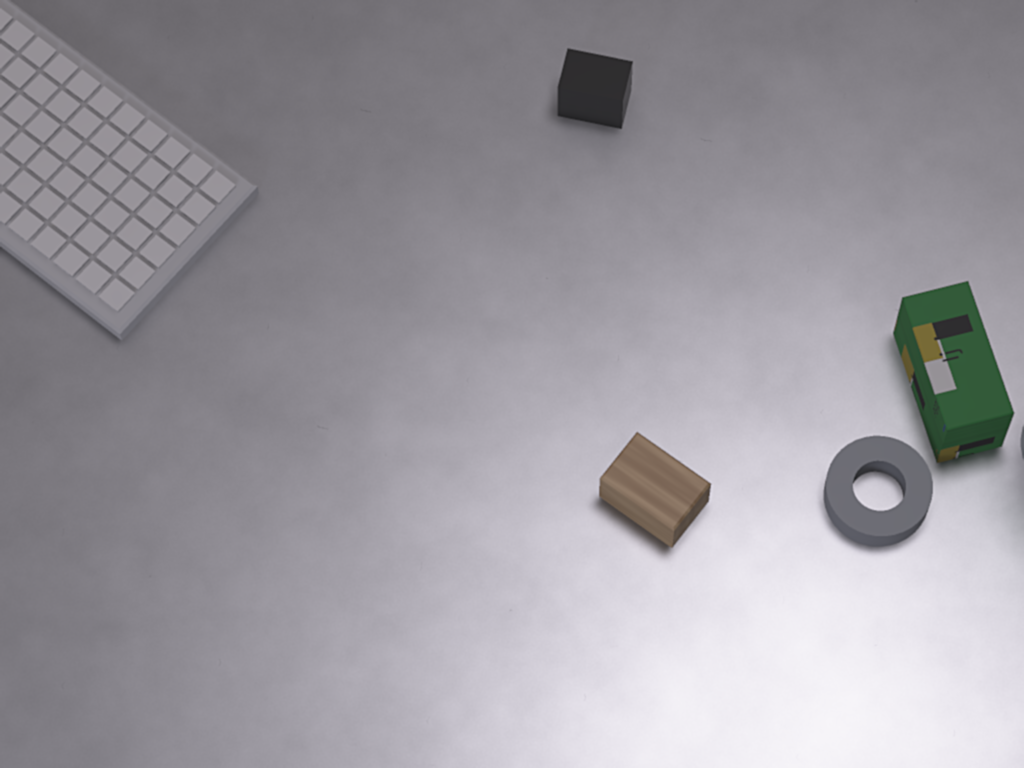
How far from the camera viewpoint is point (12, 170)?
197.3cm

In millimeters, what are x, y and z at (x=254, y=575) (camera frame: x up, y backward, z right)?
(-115, -1888, -155)

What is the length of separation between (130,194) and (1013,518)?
0.58m

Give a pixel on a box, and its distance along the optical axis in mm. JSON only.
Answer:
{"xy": [952, 372], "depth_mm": 1870}

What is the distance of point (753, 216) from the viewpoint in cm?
197.3

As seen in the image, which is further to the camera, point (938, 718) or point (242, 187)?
point (242, 187)

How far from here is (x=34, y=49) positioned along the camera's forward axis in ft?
6.58

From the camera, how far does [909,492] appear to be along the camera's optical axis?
1882 mm

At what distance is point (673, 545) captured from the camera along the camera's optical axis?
1888 millimetres

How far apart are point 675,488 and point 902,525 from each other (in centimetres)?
13.8

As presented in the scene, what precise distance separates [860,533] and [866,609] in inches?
1.80

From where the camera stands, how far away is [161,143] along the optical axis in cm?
198.2

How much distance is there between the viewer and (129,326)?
194.0 centimetres

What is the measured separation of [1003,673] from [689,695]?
187 millimetres

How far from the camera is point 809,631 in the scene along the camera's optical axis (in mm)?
1870

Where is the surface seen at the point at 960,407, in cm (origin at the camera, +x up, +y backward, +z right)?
(-1.4, -186.1, 26.6)
